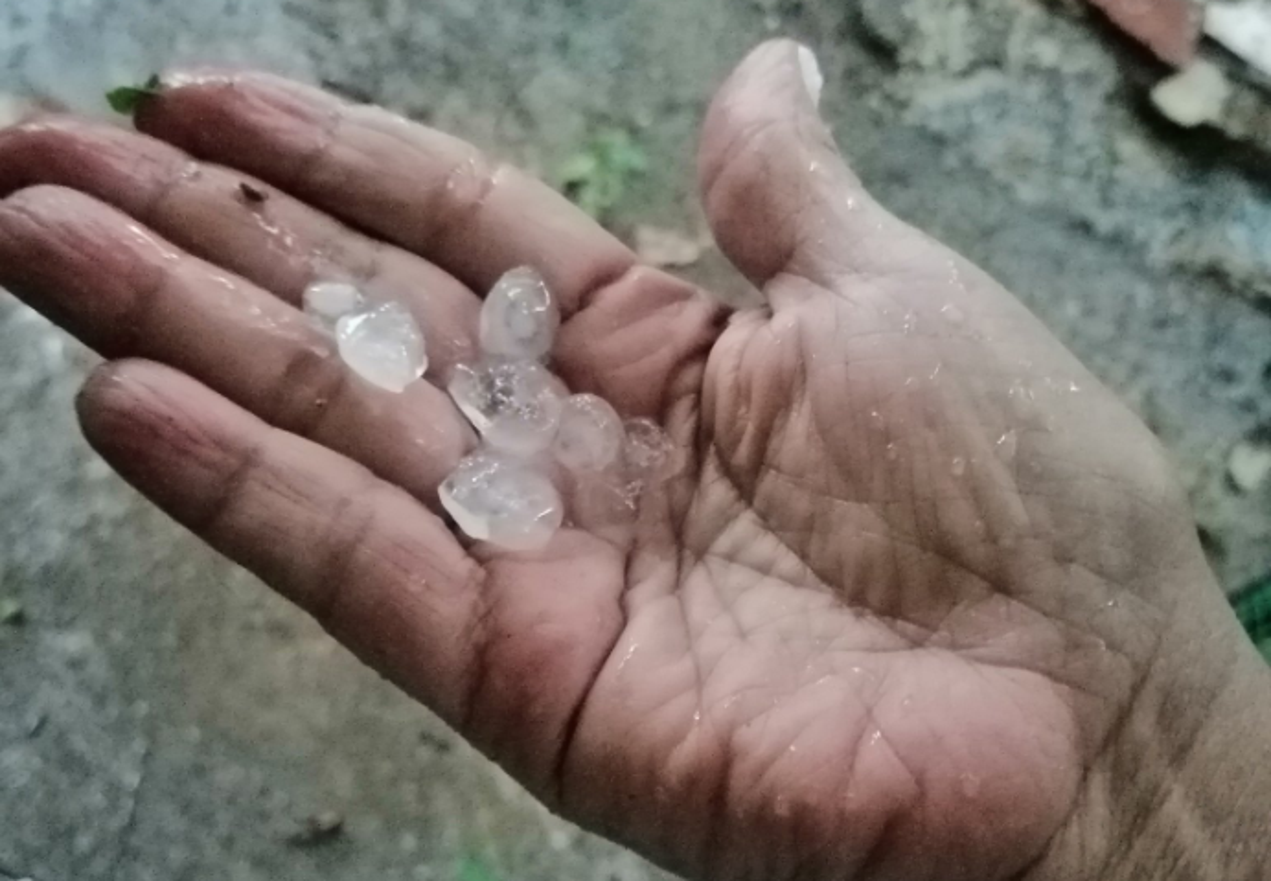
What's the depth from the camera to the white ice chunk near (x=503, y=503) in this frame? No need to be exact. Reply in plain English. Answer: That's 0.24 meters.
